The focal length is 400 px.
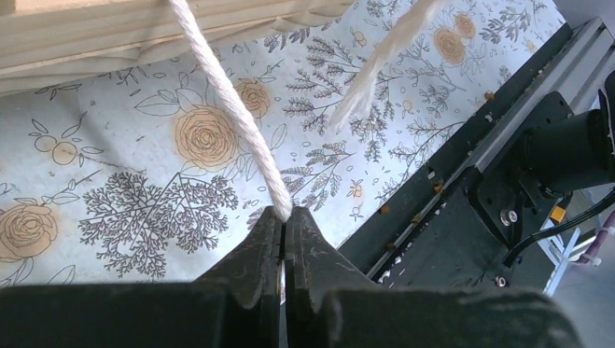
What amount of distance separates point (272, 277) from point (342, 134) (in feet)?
0.726

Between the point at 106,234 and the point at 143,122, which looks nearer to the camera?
the point at 106,234

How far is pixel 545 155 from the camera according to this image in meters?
0.353

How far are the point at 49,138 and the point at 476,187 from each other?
30.8 cm

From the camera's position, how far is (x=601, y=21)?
1.818ft

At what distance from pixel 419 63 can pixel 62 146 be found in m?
0.286

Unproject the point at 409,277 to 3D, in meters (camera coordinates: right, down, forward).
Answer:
(0.072, 0.073, 0.288)

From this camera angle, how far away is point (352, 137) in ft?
0.977

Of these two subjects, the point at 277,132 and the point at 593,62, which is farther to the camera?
the point at 593,62

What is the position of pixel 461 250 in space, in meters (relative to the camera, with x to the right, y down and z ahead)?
(0.120, 0.060, 0.317)

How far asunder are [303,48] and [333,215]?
0.127 metres

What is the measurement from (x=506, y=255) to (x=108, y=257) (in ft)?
0.970

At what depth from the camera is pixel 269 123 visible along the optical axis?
268mm

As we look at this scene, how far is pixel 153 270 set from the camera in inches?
8.33

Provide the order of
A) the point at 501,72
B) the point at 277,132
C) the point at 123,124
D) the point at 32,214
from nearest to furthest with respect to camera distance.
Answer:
the point at 32,214
the point at 123,124
the point at 277,132
the point at 501,72

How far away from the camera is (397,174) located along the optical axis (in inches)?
12.19

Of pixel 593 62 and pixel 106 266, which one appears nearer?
pixel 106 266

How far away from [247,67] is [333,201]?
0.108 meters

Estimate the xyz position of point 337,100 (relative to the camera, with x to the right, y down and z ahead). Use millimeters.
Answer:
(22, -55, 300)

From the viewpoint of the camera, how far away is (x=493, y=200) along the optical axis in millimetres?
340

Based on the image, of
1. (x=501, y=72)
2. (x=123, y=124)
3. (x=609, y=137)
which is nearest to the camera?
(x=123, y=124)

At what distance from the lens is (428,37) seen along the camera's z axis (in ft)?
1.218

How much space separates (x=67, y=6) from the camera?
0.342ft
